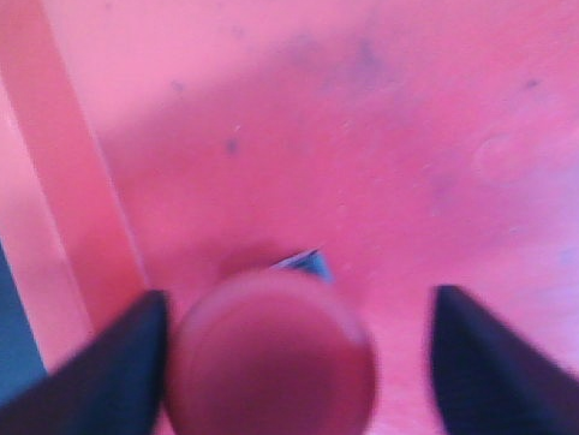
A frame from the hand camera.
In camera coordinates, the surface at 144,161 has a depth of 0.191m.
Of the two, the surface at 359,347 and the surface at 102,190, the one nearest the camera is the surface at 359,347.
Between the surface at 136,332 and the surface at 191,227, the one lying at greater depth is the surface at 191,227.
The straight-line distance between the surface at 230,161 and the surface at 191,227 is 0.024m.
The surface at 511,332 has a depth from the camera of 0.098m.
